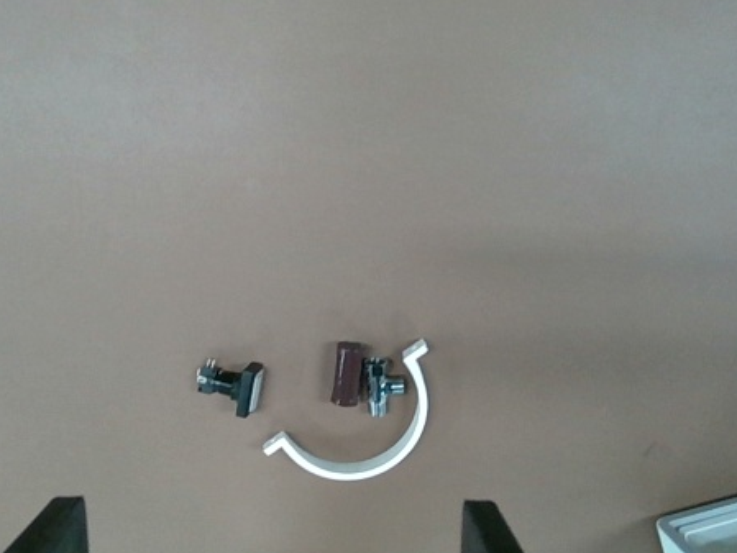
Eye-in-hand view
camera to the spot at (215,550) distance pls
0.684 m

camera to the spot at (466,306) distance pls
0.650 m

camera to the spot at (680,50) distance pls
0.619 m

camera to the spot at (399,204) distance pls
0.629 m

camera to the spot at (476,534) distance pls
0.139 m

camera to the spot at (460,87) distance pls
0.613 m

